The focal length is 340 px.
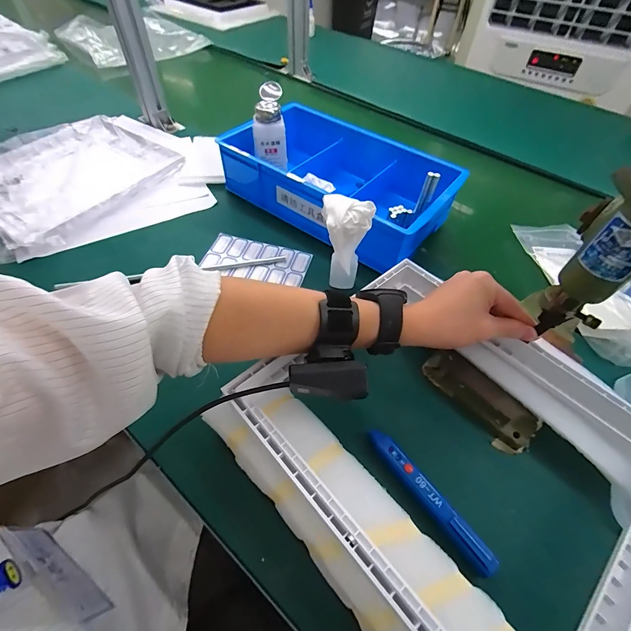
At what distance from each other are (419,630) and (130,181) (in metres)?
0.674

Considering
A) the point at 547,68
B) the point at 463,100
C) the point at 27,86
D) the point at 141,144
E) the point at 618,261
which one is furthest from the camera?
the point at 463,100

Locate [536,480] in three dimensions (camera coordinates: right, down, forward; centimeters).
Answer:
(22.1, 16.5, 33.8)

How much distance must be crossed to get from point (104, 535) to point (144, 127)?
721 millimetres

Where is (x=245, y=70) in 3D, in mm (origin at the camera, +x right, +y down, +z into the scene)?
(-212, -747, 1034)

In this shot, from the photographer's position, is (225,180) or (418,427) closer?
(418,427)

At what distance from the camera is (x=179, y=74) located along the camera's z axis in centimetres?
101.8

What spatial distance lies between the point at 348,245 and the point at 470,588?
326 mm

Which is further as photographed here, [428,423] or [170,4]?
[170,4]

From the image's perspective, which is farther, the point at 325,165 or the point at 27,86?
the point at 27,86

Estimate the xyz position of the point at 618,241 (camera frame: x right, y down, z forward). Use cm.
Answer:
(21.1, -5.2, 23.7)

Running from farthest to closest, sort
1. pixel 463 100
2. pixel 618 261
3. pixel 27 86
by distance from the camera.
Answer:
1. pixel 463 100
2. pixel 27 86
3. pixel 618 261

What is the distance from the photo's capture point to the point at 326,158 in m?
0.602

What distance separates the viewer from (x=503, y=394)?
0.353 meters

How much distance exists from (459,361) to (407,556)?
0.195 meters

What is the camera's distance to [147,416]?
1.120 ft

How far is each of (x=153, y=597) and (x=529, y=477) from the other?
1.320 feet

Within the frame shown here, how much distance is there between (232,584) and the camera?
1.299ft

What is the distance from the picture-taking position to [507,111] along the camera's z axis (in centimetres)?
109.8

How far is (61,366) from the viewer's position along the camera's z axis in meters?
0.205

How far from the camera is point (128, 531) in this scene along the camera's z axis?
1.302 ft

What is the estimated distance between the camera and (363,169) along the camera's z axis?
604mm

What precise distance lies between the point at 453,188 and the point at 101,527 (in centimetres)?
62.0
